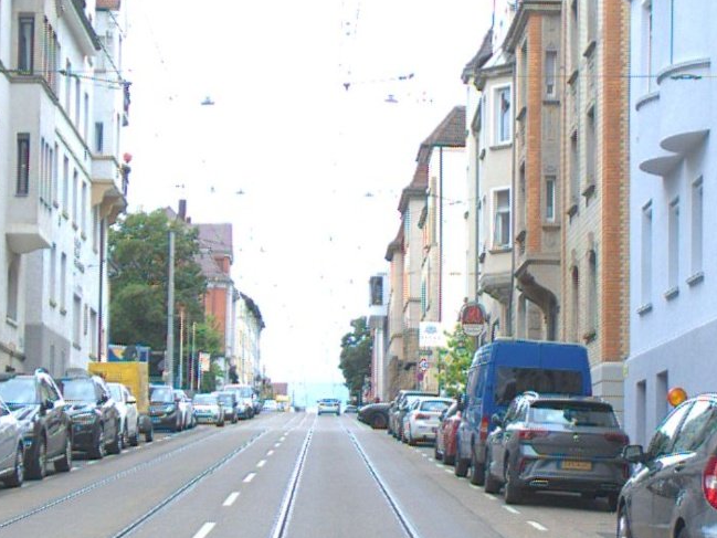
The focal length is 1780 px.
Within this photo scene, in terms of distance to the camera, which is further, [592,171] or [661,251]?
[592,171]

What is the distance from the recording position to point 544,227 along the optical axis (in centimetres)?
4669

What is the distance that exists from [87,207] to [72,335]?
20.7 feet

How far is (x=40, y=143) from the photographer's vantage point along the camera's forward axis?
50.2 metres

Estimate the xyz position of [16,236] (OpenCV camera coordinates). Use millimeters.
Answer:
(-9606, -830, 50206)

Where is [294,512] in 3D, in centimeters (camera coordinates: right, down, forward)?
(-80, 291, 2234)

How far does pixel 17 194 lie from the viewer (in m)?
50.0

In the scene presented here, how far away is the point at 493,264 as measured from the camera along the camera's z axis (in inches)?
2299

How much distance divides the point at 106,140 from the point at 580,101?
28605mm

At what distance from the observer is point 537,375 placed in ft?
97.9

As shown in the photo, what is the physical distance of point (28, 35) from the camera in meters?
51.0

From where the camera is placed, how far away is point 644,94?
32.4 m

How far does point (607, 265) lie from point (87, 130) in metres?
32.0

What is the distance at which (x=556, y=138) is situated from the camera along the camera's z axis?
154 feet

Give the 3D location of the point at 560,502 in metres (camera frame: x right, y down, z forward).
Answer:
(3.01, 3.30, 26.40)

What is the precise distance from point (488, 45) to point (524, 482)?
48694 millimetres

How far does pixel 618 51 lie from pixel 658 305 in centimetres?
836

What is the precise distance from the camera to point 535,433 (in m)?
25.1

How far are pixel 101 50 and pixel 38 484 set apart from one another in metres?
43.2
